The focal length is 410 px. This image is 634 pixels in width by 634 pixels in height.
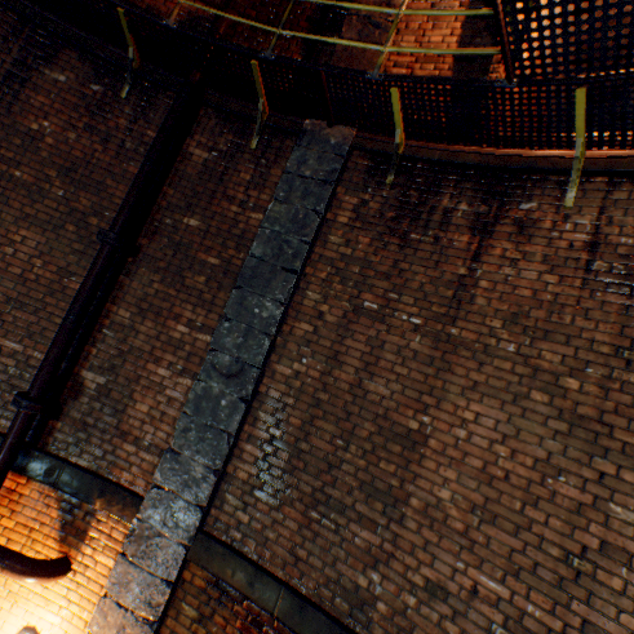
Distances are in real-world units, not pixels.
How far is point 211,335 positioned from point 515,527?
138 inches

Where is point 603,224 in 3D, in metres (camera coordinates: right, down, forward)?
(2.65, -0.88, 3.88)

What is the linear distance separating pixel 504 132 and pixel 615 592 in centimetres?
392

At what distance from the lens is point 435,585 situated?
3.78m

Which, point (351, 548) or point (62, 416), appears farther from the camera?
point (62, 416)

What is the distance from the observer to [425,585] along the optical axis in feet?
12.5

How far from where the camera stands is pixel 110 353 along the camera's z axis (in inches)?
195

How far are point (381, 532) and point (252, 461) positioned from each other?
4.85 ft

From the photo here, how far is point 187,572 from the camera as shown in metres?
4.54

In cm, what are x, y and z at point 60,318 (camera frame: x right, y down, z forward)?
(-313, 0, 492)

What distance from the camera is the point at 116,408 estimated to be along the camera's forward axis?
488cm

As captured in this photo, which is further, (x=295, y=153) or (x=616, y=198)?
(x=295, y=153)

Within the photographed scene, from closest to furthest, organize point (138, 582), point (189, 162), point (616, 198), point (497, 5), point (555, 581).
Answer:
point (497, 5), point (555, 581), point (616, 198), point (138, 582), point (189, 162)

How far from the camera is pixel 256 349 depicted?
4.65 meters

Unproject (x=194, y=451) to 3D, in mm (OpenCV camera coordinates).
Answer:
(-1331, 1428, 4555)

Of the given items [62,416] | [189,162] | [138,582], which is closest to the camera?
[138,582]

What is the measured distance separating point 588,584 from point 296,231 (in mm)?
3993

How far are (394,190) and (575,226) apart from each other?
1.89 metres

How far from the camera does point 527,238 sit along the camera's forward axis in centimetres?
418

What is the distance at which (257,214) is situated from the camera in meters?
5.14

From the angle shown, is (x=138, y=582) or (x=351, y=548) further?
(x=138, y=582)

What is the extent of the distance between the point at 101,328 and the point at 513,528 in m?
4.71

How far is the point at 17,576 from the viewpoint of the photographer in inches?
170
